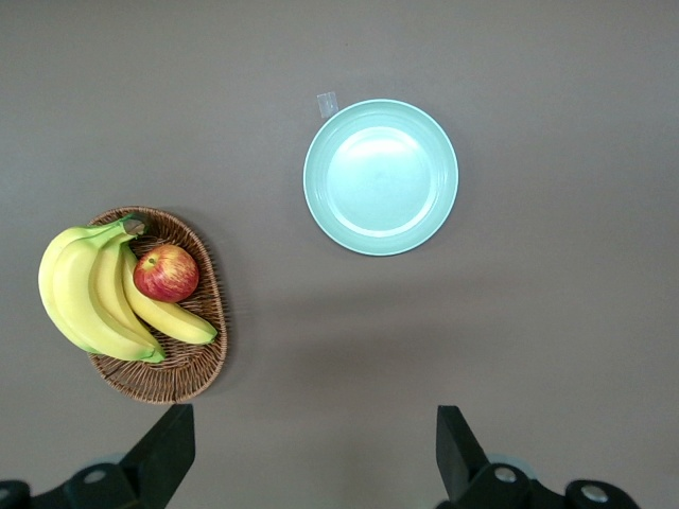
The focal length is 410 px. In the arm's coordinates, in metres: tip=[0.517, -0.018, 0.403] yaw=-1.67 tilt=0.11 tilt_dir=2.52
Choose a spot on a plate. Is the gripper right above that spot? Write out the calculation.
Plate: at (380, 164)
Where the gripper would land: (350, 251)
Offset right in the picture ~ 0.041 m
Offset up in the picture ~ 0.116 m
Picture right, in the arm's axes = (cos(yaw), sin(yaw)) = (cos(-1.67), sin(-1.67)) = (-0.099, -0.995)
Picture up, in the arm's axes = (-sin(yaw), cos(yaw)) = (0.995, -0.099)
Move = offset right * picture right + offset up * picture up = 0.041 * (-0.099, -0.995) + 0.116 * (0.995, -0.099) = (0.111, -0.052) m
New position = tip + move = (0.517, -0.018) + (0.111, -0.052) = (0.628, -0.070) m
Length of the move = sqrt(0.111**2 + (-0.052)**2) = 0.123 m
Lined up (within 0.02 m)? 0.123 >= 0.02, so no
